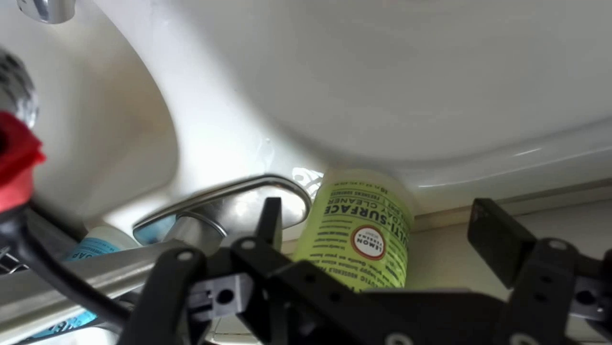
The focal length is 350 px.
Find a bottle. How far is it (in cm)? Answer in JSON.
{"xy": [354, 238], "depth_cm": 19.6}
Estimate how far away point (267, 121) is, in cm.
23.7
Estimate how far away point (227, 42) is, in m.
0.211
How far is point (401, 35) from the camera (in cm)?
17.8
